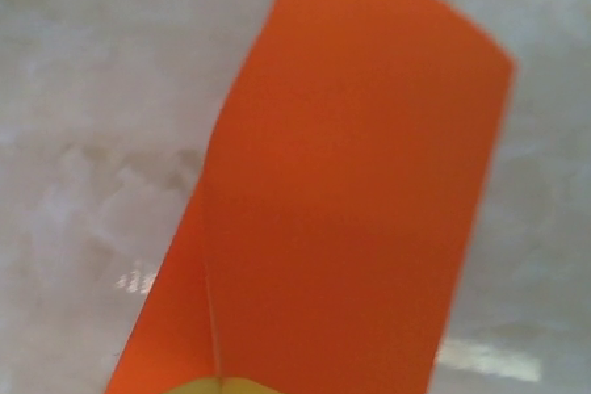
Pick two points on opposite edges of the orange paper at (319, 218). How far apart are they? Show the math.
Physical size ≈ 10.0 cm
Edges: (204, 171), (457, 276)
Size in pixels = √((457 − 204)² + (276 − 171)²) = 274 px
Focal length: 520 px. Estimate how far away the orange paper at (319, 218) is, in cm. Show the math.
Depth = focal length × physical size / size in pixels = 520 × 10.0 / 274 = 19.0 cm
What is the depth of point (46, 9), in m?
0.203
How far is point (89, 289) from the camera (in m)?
0.187
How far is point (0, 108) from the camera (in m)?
0.198
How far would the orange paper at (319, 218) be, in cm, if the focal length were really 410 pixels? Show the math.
Depth = focal length × physical size / size in pixels = 410 × 10.0 / 274 = 15.0 cm
